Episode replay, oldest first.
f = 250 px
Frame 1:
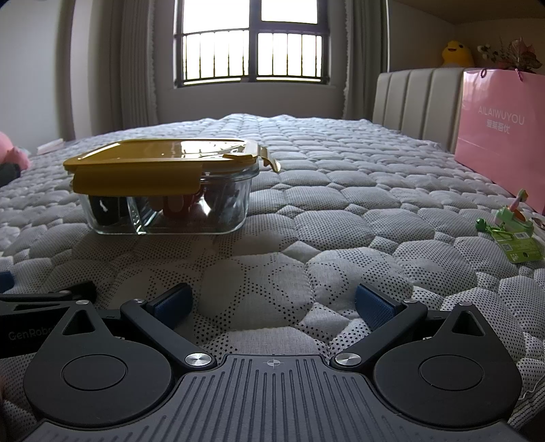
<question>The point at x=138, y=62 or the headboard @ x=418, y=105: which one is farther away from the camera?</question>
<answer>point at x=138, y=62</answer>
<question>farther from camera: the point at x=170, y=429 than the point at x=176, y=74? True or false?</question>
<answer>False</answer>
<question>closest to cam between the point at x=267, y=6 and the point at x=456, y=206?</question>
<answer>point at x=456, y=206</answer>
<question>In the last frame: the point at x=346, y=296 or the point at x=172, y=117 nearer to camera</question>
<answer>point at x=346, y=296</answer>
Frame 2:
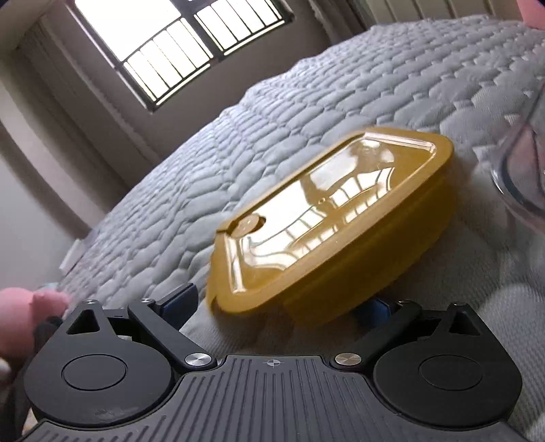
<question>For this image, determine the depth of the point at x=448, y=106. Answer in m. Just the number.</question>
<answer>0.2</answer>
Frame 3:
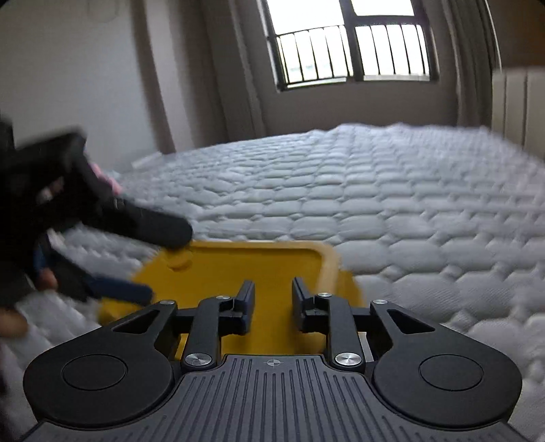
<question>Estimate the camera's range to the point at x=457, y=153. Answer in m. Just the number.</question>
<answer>0.6</answer>
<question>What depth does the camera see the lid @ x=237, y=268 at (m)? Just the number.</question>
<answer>0.2</answer>
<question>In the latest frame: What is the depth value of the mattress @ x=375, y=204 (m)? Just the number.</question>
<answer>0.4</answer>
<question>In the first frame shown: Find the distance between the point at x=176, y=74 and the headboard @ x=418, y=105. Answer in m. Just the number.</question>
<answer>2.0</answer>
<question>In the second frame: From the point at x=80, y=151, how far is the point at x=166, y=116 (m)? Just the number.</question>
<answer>0.7</answer>
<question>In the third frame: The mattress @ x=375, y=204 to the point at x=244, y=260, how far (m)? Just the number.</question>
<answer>0.3</answer>
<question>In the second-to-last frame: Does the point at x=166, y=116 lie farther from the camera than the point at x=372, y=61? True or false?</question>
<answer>True</answer>
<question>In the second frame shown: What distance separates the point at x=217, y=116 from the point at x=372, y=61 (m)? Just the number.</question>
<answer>1.5</answer>
